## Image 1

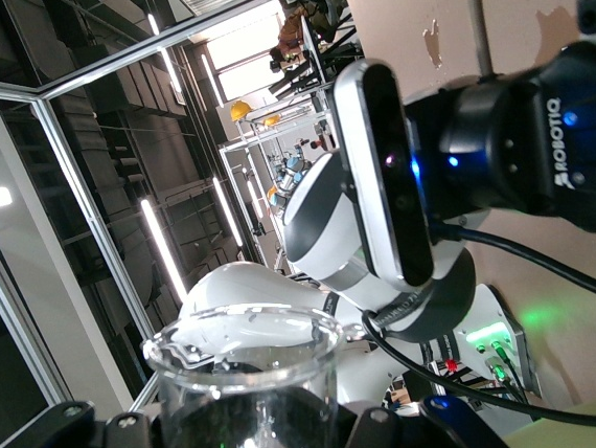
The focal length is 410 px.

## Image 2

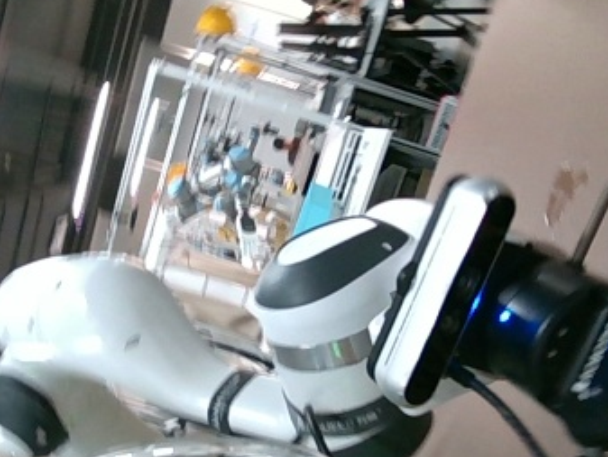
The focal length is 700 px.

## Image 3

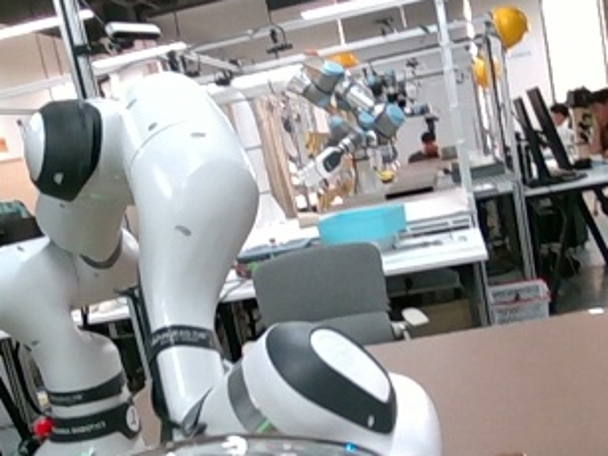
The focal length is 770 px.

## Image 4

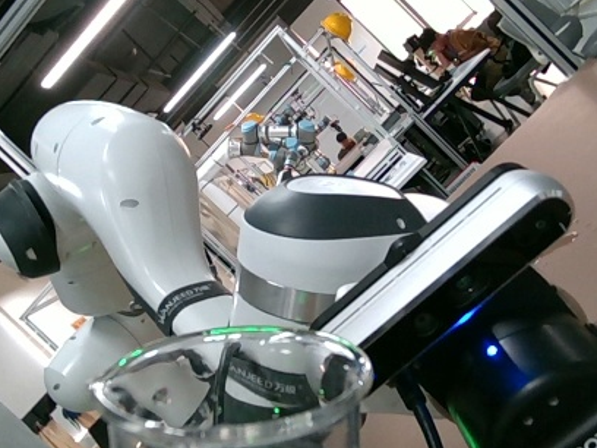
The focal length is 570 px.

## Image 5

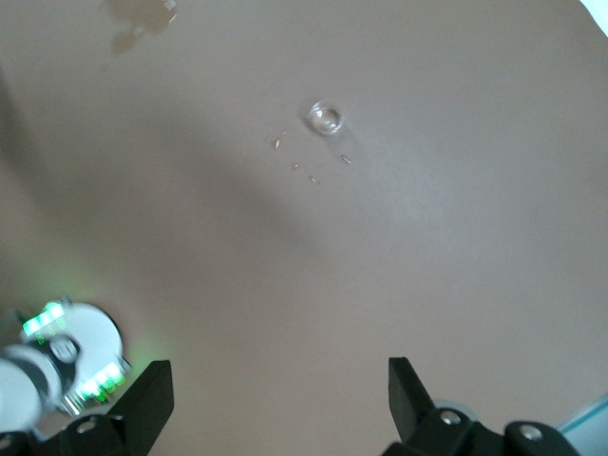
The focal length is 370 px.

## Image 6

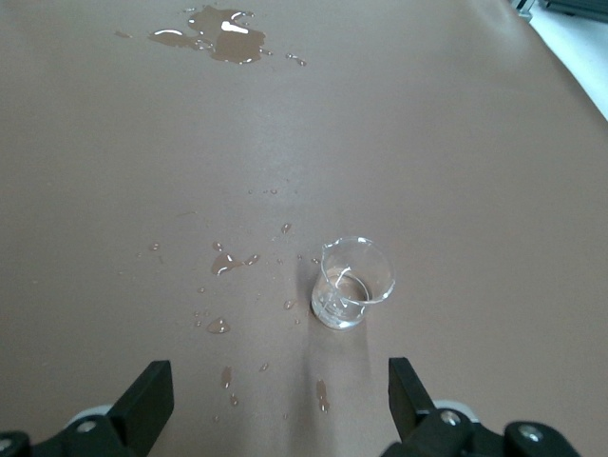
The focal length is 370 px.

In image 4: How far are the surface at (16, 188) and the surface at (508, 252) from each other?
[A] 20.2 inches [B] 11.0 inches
A
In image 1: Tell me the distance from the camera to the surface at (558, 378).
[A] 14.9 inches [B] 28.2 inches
B
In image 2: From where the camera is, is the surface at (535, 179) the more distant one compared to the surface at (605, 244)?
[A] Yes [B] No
A
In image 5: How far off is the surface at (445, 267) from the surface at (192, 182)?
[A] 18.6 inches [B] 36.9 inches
A
